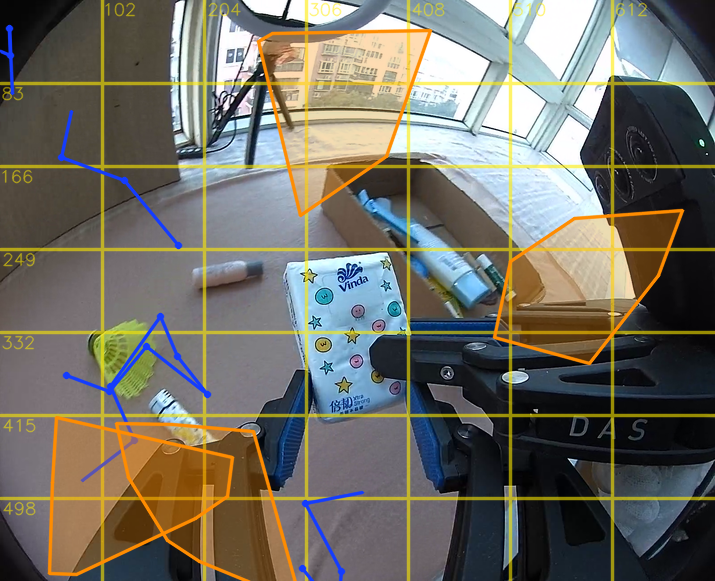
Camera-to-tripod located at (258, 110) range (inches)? It's about 12.8 inches away.
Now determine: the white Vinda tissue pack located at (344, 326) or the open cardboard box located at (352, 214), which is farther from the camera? The open cardboard box, by depth.
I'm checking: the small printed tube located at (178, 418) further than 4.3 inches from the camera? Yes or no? Yes.
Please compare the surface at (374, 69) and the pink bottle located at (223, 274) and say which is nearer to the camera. The pink bottle located at (223, 274), I think.
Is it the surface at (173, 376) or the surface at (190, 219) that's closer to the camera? Looks like the surface at (173, 376).
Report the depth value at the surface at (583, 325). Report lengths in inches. I'd say 3.6 inches.
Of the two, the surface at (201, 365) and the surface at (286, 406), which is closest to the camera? Going with the surface at (286, 406).
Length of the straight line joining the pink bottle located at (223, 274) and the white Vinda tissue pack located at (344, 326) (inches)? It comes to 7.2 inches.
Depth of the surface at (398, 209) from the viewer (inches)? It's roughly 14.7 inches from the lens.
